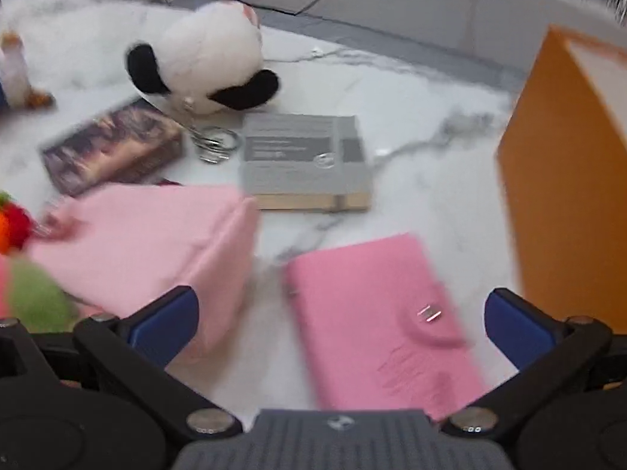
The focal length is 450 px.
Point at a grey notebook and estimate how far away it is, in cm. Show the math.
Position in the image: (303, 161)
Edges: (243, 161), (367, 163)
Span in the image = √((367 - 243)² + (163 - 161)²) = 124 px
Actual span ≈ 7.9 cm
Distance from the camera = focal length · actual span / span in the image = 450 · 7.9 / 124 = 28.7 cm
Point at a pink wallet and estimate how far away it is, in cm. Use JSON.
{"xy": [379, 326], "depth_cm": 20.4}
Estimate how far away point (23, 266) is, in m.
0.149
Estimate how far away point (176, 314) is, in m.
0.111
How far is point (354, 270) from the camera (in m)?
0.224
